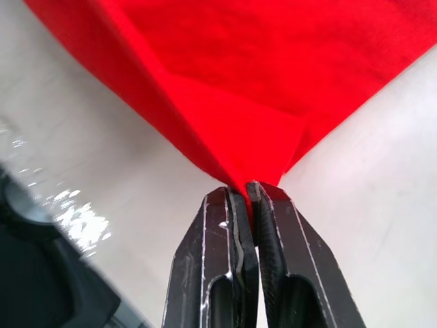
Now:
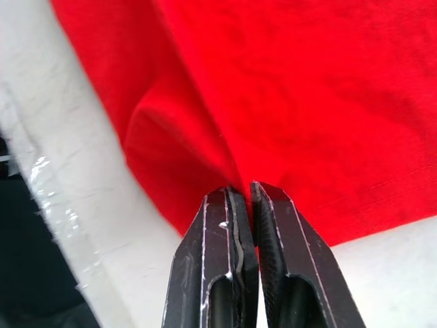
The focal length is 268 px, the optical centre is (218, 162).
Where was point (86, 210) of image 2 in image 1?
[78, 178]
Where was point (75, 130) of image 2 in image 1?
[55, 104]
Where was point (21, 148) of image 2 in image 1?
out of view
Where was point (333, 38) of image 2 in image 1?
out of view
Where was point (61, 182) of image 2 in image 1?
[45, 157]
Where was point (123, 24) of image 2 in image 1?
out of view
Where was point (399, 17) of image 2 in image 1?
out of view
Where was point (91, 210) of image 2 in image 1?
[84, 176]
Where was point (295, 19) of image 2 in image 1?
out of view
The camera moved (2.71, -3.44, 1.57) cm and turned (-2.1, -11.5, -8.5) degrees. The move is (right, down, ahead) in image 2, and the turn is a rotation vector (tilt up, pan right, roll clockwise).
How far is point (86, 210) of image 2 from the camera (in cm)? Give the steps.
Same point in image 1: (78, 178)
Lens distortion: small
With the camera's turn undone = (78, 178) rotated by (2.1, 11.5, 8.5) degrees = (141, 152)
Disparity in y = 152 − 210 = -58 px
Pixels from centre = 152 − 162 = -10 px
Depth = (focal length × move down − pixels from centre × move ahead) / disparity = (268 × (-3.44) − (-10) × 1.57) / (-58) = (-921.92 − (-15.7)) / (-58) = -906.22 / (-58) = 15.6 cm
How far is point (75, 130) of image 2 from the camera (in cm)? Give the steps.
Same point in image 1: (55, 104)
Lens distortion: small
With the camera's turn undone = (55, 104) rotated by (2.1, 11.5, 8.5) degrees = (130, 81)
Disparity in x = 130 − 75 = 55 px
Pixels from centre = 130 − 218 = -88 px
Depth = (focal length × move right − pixels from centre × move ahead) / disparity = (268 × 2.71 − (-88) × 1.57) / 55 = (726.28 − (-138.16)) / 55 = 864.44 / 55 = 15.7 cm
